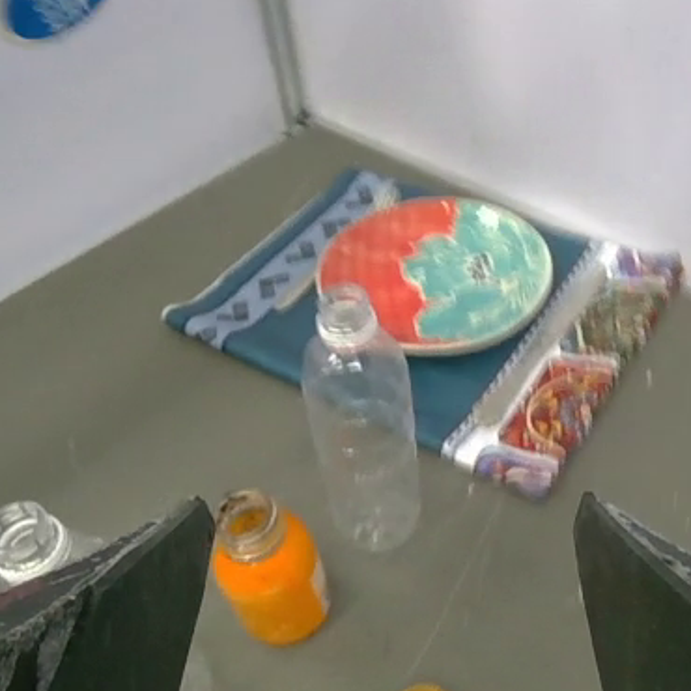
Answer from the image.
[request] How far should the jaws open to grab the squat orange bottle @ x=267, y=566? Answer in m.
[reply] 0.060 meters
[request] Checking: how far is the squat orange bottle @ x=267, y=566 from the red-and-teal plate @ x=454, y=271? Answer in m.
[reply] 0.378 meters
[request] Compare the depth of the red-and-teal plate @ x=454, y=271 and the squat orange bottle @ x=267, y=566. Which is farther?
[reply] the red-and-teal plate
